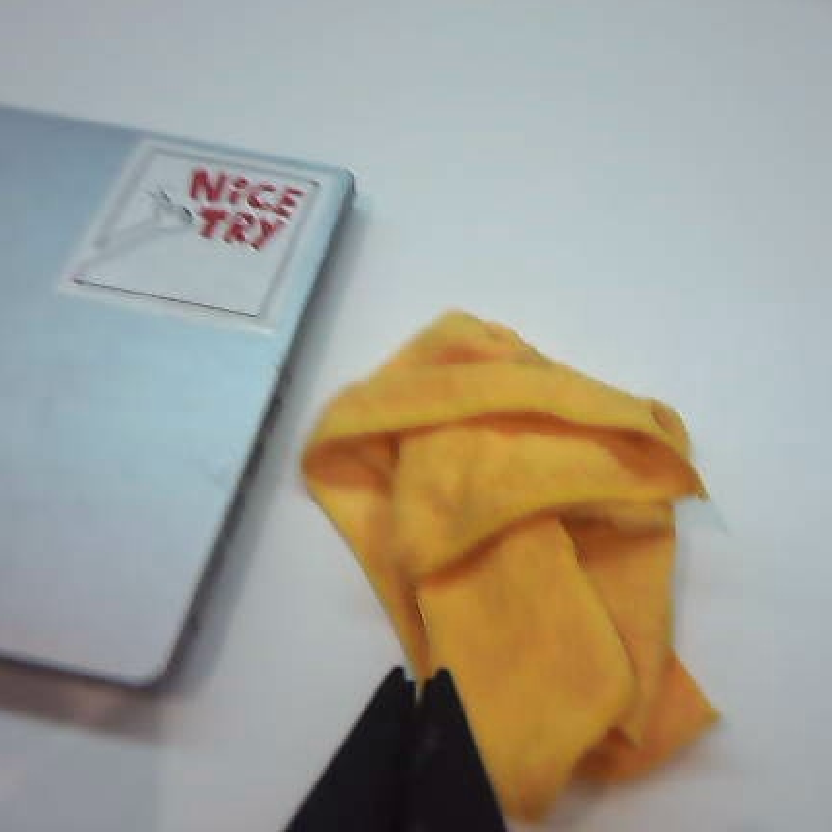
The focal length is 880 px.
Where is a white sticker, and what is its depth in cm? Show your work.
Location: (193, 234)
Endpoints: (100, 213), (289, 249)
Apparent size = sqrt((289 - 100)^2 + (249 - 213)^2) = 192 px
True size: about 8.3 cm
Depth = focal length * true size / apparent size = 880 * 8.3 / 192 = 38.0 cm
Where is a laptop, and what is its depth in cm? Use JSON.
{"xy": [94, 288], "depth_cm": 35.7}
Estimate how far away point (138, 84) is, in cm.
45.0
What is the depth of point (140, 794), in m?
0.278
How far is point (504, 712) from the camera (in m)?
0.271
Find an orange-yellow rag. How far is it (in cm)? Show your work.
Location: (500, 486)
Endpoints: (424, 331), (669, 755)
Apparent size = sqrt((669 - 424)^2 + (755 - 331)^2) = 490 px
True size: about 18.1 cm
Depth = focal length * true size / apparent size = 880 * 18.1 / 490 = 32.5 cm
